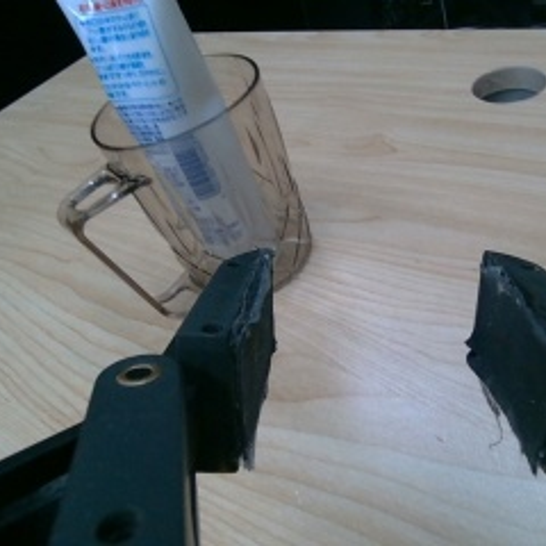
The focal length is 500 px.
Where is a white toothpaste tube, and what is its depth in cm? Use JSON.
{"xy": [133, 32], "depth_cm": 18.1}
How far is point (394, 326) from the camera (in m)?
0.228
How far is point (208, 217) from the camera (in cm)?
21.7
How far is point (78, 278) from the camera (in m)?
0.311
